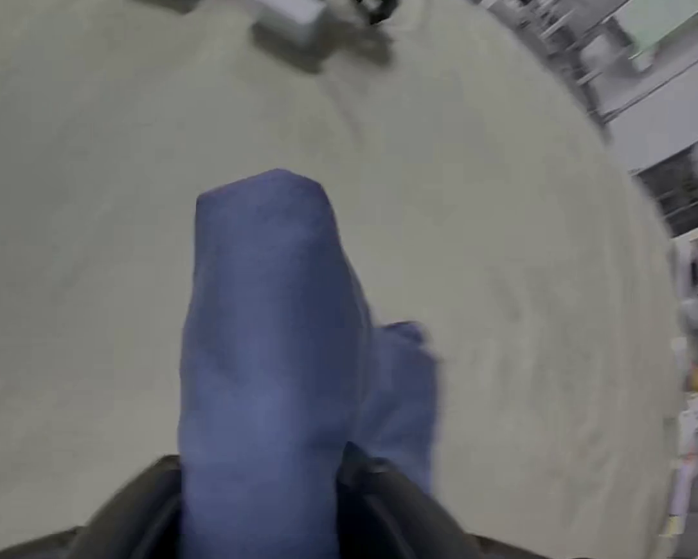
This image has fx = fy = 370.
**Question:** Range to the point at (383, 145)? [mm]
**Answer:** 312

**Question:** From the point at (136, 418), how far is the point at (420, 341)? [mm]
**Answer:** 196

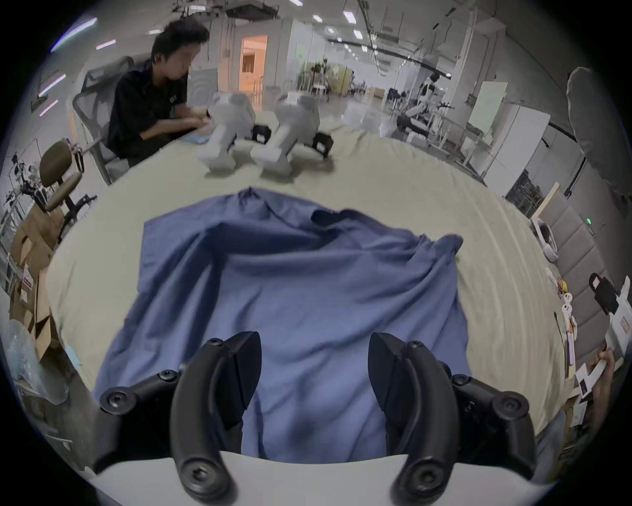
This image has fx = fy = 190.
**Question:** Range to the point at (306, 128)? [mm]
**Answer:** 350

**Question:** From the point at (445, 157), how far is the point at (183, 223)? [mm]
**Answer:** 4009

